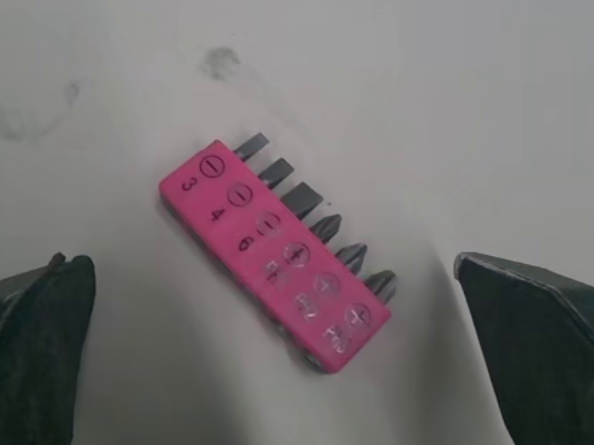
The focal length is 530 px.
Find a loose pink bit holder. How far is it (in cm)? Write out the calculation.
Location: (272, 252)
Edges: (200, 151), (368, 338)
Span in the image = sqrt((368 - 200)^2 + (338 - 151)^2) = 251 px
Physical span: about 4.8 cm
Depth = focal length * physical span / span in the image = 530 * 4.8 / 251 = 10.1 cm
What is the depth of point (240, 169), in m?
0.106
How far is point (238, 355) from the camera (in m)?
0.102
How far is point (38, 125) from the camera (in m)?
0.117
